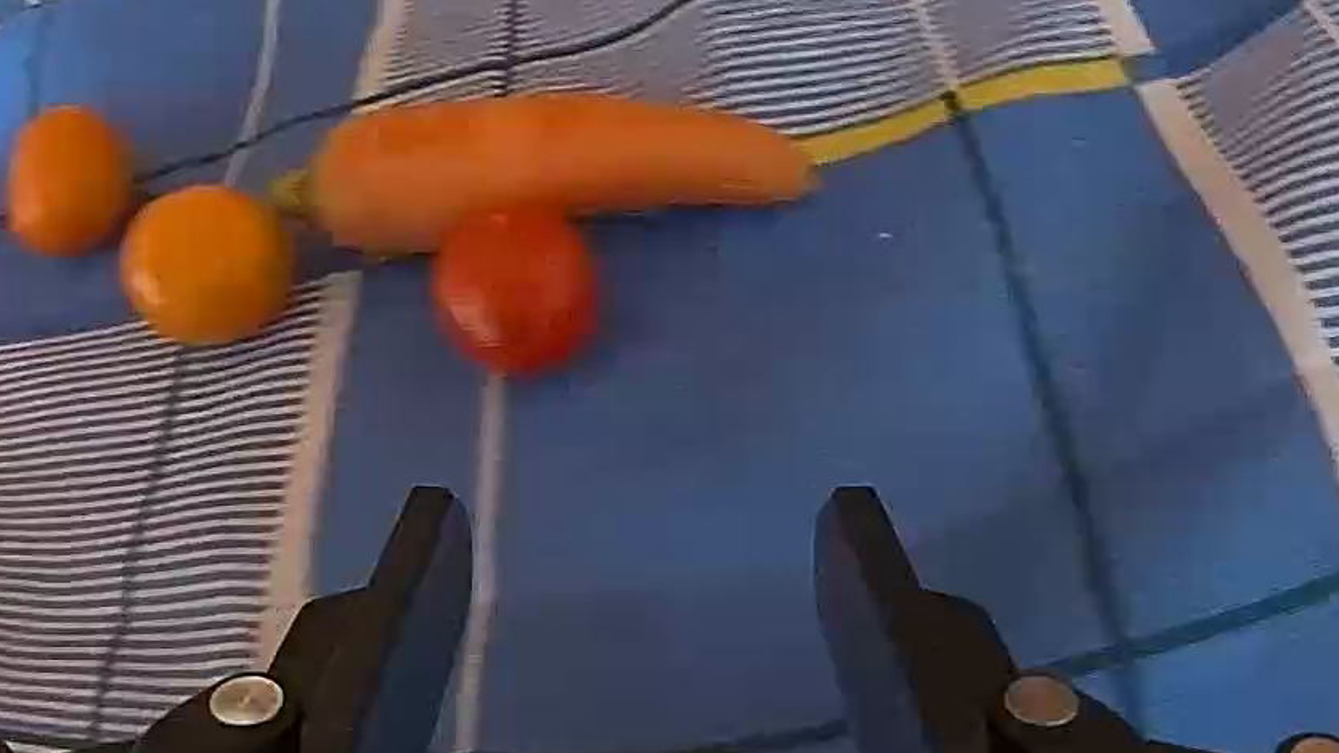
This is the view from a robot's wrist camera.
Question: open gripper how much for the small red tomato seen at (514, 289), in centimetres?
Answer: 2.9 cm

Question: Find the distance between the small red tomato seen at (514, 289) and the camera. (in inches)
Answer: 6.4 in

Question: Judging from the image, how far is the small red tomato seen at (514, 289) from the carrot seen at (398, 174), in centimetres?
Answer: 3.8 cm

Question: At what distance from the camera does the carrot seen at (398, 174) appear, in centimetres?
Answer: 18.4 cm

